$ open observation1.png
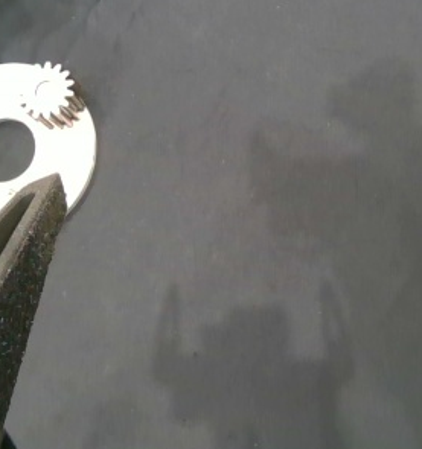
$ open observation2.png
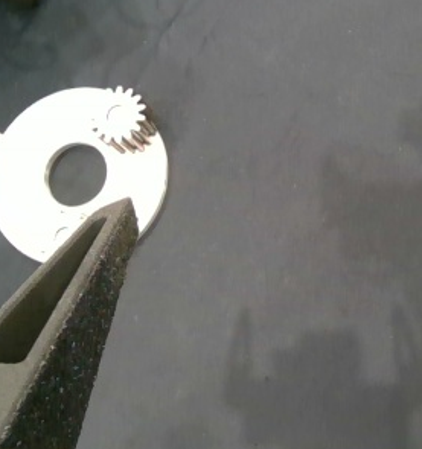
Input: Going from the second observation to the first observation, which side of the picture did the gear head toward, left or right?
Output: Left
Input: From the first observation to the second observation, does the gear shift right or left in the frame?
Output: Right
